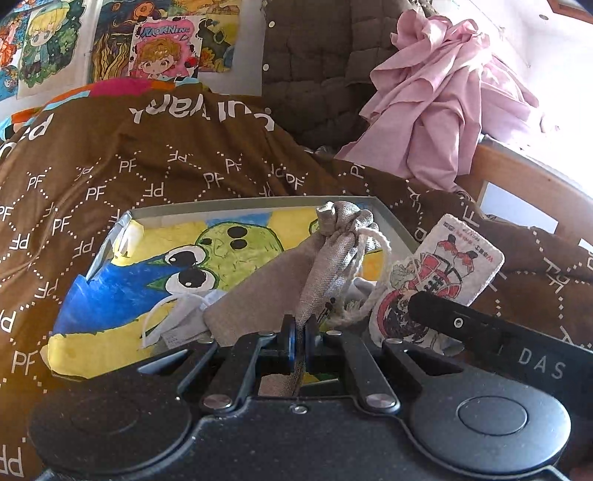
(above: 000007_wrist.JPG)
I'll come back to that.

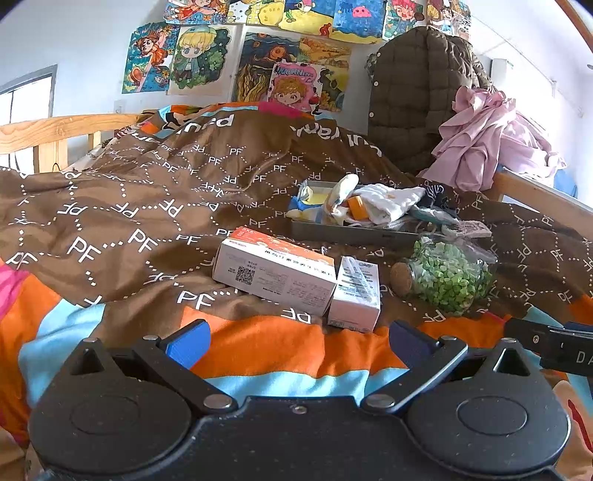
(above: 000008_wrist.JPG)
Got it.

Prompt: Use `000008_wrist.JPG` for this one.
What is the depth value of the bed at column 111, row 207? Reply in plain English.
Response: I'd say 11.8 inches.

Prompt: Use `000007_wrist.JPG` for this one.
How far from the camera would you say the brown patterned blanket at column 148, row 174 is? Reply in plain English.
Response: I'd say 15.0 inches.

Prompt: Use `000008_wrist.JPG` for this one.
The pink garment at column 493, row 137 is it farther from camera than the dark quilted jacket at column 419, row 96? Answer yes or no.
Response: No

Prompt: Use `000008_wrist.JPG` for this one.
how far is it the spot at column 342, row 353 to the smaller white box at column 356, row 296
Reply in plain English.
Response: Around 3.1 inches, point to point.

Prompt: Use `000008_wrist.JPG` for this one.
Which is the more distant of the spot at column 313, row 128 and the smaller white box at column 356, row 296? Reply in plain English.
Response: The spot at column 313, row 128 is further away.

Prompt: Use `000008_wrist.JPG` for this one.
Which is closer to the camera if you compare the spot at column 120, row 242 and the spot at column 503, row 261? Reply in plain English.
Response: The spot at column 120, row 242 is closest.

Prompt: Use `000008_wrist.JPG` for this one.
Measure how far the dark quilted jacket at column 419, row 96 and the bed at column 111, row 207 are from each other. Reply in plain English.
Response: Around 39.9 inches, point to point.

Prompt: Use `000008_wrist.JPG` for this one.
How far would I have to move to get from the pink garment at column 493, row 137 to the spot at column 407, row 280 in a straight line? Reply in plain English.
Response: About 23.7 inches.

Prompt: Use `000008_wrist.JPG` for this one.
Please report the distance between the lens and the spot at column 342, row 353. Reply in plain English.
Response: 9.3 inches.

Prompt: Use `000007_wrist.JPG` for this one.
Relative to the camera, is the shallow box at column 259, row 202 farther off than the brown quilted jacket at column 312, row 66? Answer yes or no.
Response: No

